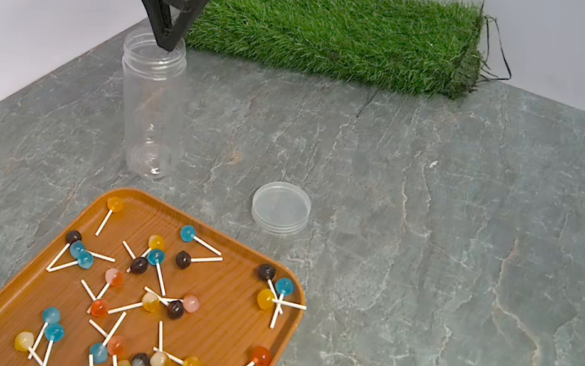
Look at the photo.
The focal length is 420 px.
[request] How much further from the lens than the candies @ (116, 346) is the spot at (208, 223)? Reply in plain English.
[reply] Along the depth axis, the spot at (208, 223) lies beyond the candies @ (116, 346) by 0.111 m.
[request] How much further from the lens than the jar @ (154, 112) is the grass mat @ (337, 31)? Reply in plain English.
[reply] Along the depth axis, the grass mat @ (337, 31) lies beyond the jar @ (154, 112) by 0.212 m.
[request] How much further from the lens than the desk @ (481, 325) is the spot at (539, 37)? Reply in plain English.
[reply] Along the depth axis, the spot at (539, 37) lies beyond the desk @ (481, 325) by 0.264 m.
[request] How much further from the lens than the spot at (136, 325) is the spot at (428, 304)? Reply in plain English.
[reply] Along the depth axis, the spot at (428, 304) lies beyond the spot at (136, 325) by 0.064 m.
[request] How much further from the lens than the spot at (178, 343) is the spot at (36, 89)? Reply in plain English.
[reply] Along the depth axis, the spot at (36, 89) lies beyond the spot at (178, 343) by 0.204 m.
